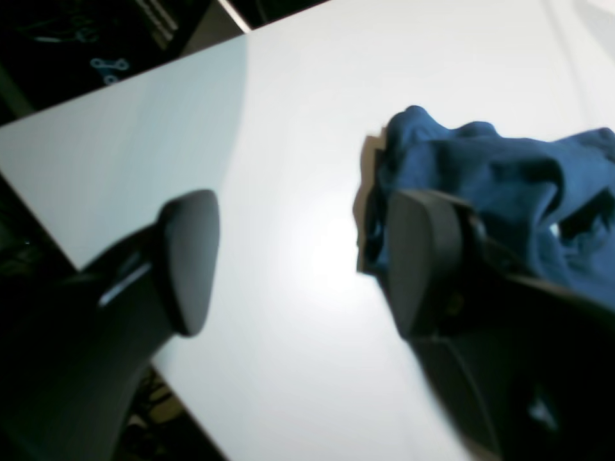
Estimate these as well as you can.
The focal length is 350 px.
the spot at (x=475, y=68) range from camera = 16.2 inches
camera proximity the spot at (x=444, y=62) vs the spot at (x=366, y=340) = the spot at (x=366, y=340)
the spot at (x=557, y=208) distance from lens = 10.3 inches
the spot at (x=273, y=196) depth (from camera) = 10.6 inches
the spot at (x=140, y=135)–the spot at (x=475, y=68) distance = 14.9 inches
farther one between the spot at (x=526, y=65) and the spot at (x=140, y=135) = the spot at (x=526, y=65)
